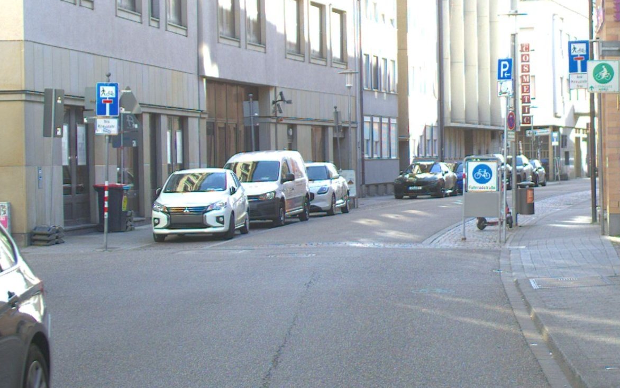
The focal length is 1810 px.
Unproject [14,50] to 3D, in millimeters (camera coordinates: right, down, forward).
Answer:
(-5767, -2770, 35520)

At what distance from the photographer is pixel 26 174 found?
117 ft

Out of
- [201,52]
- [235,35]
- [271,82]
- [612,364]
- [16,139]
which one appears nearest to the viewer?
[612,364]

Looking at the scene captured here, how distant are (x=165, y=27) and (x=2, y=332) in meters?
37.3

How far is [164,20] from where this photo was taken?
45.0 metres

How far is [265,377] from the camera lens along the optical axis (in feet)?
43.3

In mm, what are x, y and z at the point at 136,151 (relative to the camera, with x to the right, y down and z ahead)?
(-3889, -939, 40818)

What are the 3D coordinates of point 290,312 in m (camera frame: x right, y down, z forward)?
(-0.21, 1.21, 18.64)

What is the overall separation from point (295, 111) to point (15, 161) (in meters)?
23.8

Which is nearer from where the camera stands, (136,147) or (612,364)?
(612,364)

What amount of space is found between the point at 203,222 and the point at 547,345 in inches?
856

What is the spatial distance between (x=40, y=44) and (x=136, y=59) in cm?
695

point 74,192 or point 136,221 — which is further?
point 136,221

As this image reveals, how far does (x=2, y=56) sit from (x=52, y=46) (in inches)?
43.1

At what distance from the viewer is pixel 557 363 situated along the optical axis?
14336 mm

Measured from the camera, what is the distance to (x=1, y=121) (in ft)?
117

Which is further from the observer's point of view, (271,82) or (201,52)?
(271,82)

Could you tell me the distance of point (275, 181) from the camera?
43449mm

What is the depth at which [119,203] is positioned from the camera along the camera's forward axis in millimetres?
34131

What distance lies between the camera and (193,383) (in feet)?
42.3

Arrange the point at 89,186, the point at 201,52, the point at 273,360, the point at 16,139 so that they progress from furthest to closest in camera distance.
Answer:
1. the point at 201,52
2. the point at 89,186
3. the point at 16,139
4. the point at 273,360

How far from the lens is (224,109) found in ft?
168

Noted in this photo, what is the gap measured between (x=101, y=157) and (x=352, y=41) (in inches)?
1100
